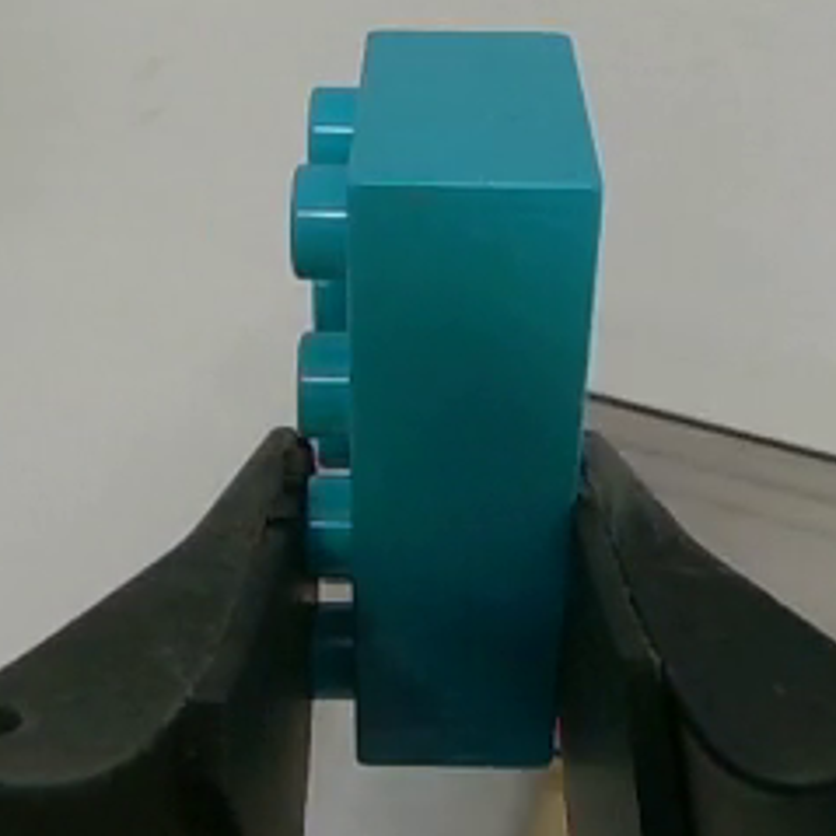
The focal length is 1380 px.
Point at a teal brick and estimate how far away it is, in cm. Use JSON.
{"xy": [473, 208], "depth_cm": 10.5}
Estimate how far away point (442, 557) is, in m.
0.12
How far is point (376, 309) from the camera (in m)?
0.11
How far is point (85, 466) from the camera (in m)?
0.41
